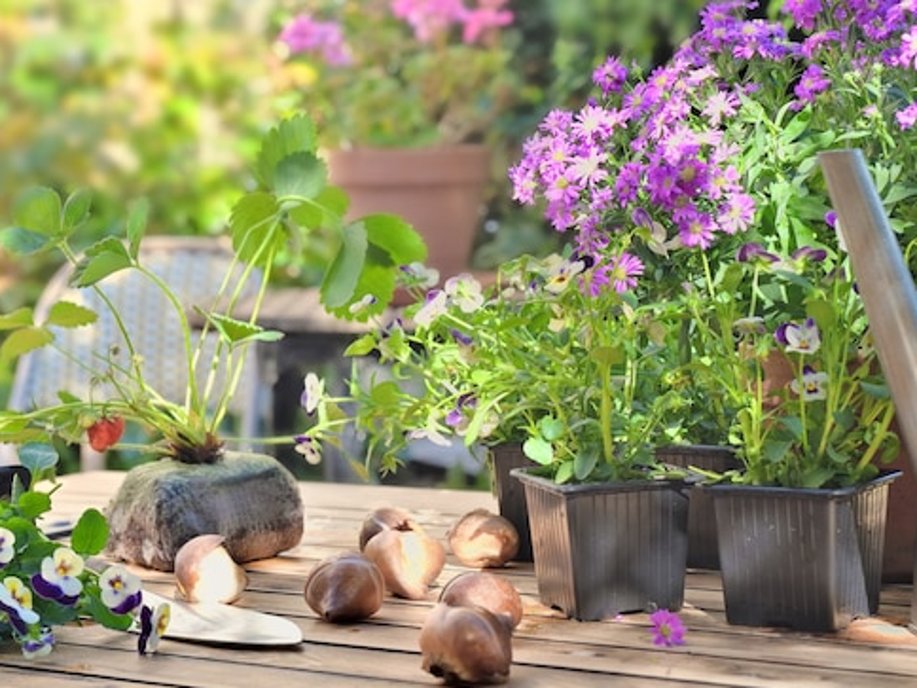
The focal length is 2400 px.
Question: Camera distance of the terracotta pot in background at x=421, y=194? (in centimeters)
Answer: 287.3 centimeters.

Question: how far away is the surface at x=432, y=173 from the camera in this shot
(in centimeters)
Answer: 284.8 centimeters.

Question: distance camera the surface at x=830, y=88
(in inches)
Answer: 63.5 inches.

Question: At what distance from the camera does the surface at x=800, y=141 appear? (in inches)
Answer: 63.8 inches.

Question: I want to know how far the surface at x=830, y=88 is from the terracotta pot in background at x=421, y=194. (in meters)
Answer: 1.301 meters.

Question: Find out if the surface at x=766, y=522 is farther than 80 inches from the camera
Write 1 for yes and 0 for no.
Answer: 0

